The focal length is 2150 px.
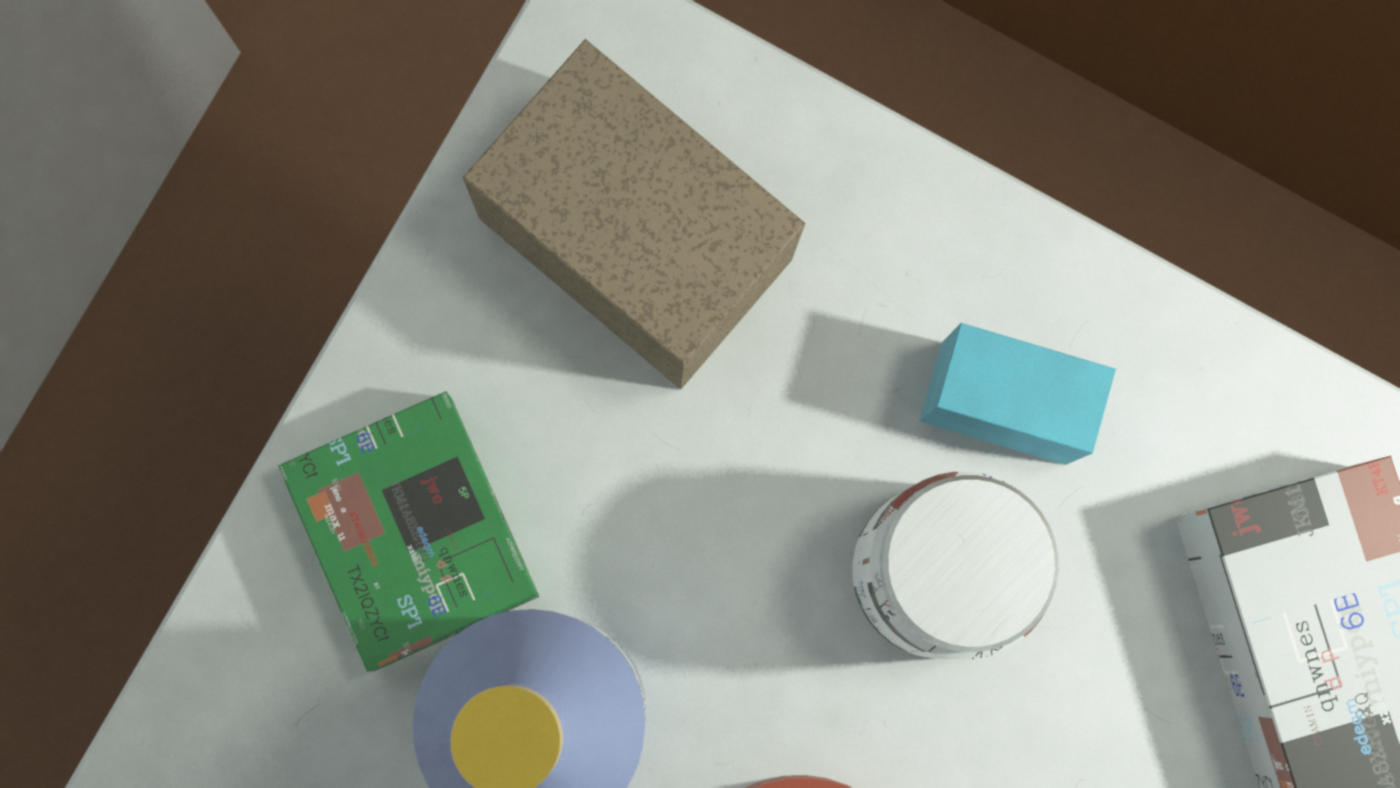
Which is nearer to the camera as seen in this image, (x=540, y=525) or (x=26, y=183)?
(x=540, y=525)

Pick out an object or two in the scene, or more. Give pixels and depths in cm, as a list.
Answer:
- box (408, 531): 87.0 cm

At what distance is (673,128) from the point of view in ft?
2.734

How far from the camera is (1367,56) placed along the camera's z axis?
146.4cm

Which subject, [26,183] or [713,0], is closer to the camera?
[26,183]

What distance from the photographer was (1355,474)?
854 millimetres

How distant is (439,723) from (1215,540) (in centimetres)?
33.8

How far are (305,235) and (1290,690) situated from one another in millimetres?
1099

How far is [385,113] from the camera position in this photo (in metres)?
1.774

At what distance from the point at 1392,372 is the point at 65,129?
3.475ft

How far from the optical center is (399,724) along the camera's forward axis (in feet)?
2.911

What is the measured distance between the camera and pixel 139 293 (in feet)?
5.748

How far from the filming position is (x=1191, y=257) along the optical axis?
1.776 meters

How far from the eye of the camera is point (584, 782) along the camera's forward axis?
674 mm

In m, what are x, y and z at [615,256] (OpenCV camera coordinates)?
(-0.032, -0.053, 0.827)

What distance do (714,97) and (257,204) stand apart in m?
0.919

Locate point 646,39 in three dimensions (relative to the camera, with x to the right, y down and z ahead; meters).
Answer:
(-0.023, -0.152, 0.923)
